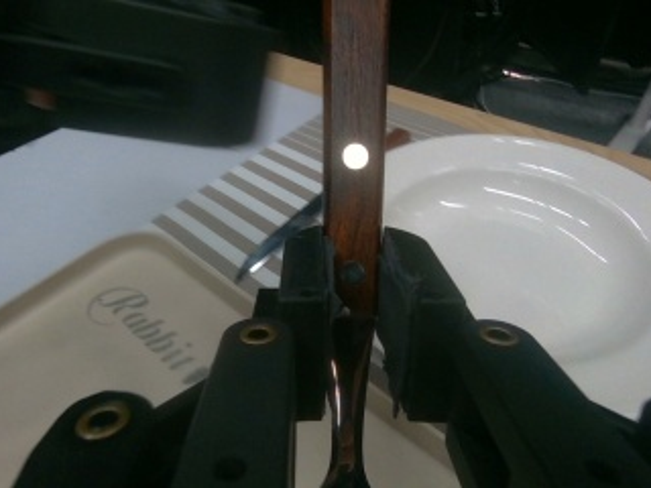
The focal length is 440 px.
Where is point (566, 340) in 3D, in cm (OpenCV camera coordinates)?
(12.4, 5.0, 23.1)

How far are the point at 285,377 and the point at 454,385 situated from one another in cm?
3.3

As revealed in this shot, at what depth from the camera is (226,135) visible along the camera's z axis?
17.5 cm

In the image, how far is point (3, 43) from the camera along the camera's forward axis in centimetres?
12.9

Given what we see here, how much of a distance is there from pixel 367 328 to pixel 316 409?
0.02m

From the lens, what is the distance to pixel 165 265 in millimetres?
291

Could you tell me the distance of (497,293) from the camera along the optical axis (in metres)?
0.26

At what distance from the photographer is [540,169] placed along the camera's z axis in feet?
1.00

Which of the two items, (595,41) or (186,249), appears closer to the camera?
(186,249)

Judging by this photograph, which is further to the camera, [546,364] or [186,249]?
[186,249]

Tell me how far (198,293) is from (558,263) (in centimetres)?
22.0

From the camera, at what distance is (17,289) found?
287mm

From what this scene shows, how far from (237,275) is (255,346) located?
222 mm

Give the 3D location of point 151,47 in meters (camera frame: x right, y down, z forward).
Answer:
(-0.058, -0.066, 0.145)

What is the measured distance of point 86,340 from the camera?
0.25m

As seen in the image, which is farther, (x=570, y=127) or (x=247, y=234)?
(x=570, y=127)

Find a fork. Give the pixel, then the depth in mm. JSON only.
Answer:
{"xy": [352, 153], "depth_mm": 90}

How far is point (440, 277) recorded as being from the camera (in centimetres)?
8.5
